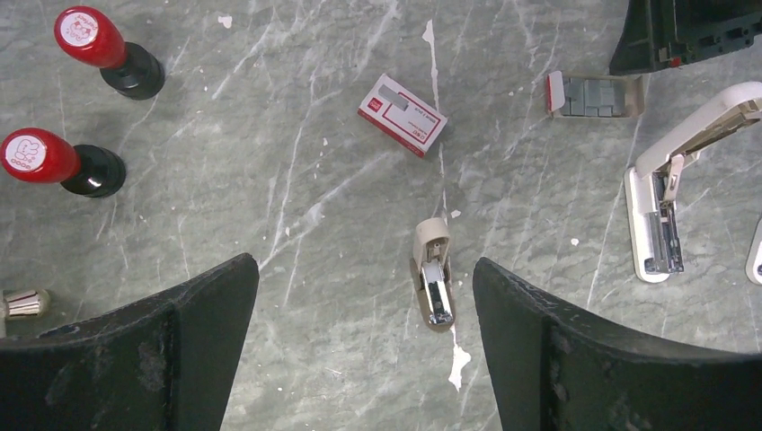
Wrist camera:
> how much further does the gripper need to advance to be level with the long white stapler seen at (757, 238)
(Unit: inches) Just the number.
5.4
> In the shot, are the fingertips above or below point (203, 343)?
above
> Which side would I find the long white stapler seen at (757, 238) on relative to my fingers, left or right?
right
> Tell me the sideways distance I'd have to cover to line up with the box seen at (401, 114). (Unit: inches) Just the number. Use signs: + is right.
+0.9
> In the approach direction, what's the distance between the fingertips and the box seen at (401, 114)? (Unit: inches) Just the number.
7.6
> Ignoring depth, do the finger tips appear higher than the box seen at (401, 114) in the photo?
no
